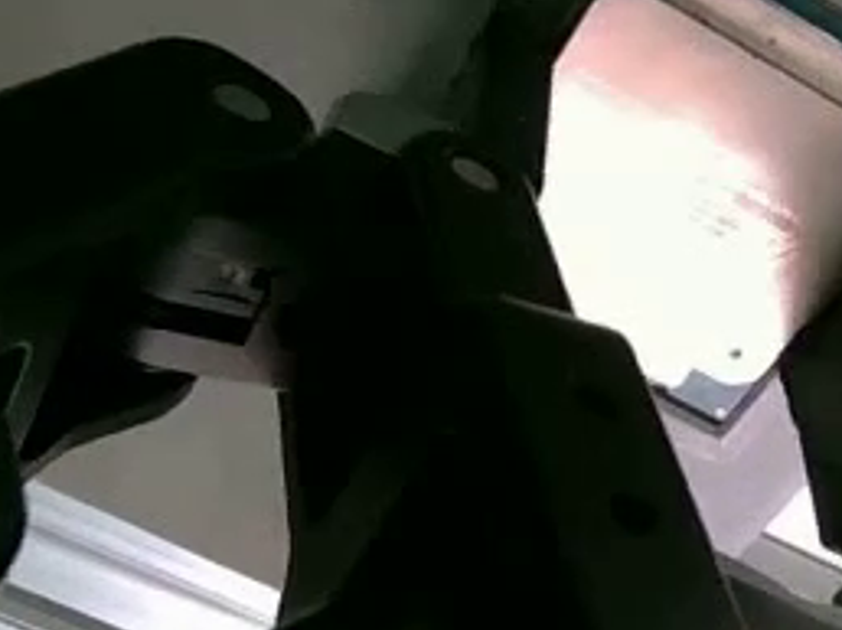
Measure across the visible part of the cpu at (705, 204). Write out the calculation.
Real size ≈ 4.1 cm
Edge pixels: (553, 76), (821, 301)
Size in pixels = sqrt((821 - 553)^2 + (301 - 76)^2) = 350 px
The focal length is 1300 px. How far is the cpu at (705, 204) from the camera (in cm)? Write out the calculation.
Distance = focal length * real size / size in pixels = 1300 * 4.1 / 350 = 15.2 cm
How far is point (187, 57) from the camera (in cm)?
11.0
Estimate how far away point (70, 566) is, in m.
0.22
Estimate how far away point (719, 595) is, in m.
0.08
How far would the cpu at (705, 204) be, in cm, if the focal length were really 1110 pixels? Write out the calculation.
Distance = focal length * real size / size in pixels = 1110 * 4.1 / 350 = 13.0 cm
